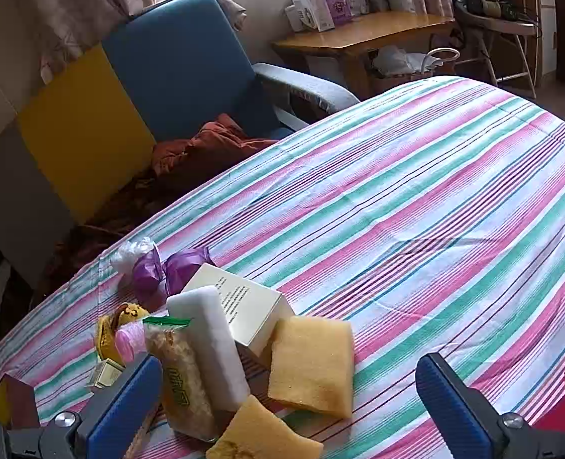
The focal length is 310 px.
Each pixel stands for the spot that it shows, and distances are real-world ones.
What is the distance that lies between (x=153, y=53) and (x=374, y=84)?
0.701 m

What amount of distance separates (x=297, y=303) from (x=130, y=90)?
0.855 m

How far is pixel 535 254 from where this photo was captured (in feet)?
0.710

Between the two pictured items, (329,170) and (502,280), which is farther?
(329,170)

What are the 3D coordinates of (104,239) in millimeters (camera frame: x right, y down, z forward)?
(-432, 14, 662)

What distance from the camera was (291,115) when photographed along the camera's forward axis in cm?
104.0

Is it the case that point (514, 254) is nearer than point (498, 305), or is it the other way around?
point (498, 305)

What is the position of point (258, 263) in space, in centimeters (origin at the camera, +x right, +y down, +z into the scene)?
(-2.6, 3.7, 33.3)

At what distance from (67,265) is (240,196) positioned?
53.1cm

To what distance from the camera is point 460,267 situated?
0.243m

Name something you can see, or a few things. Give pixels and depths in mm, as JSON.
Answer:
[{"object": "yellow sponge", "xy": [265, 454], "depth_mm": 162}, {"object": "white box", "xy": [245, 309], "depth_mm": 232}, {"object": "striped cloth", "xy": [446, 193], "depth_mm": 310}, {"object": "purple wrapper", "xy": [175, 268], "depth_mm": 330}, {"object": "white foam block", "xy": [215, 344], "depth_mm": 204}, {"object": "bagged snack", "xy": [185, 379], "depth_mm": 199}]

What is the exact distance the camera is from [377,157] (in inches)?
15.33

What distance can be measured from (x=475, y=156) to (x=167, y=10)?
3.084 feet

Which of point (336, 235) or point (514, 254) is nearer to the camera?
point (514, 254)

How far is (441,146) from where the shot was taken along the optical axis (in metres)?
0.366

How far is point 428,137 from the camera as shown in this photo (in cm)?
38.9

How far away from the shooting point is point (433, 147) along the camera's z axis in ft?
1.215

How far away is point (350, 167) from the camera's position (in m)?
0.393
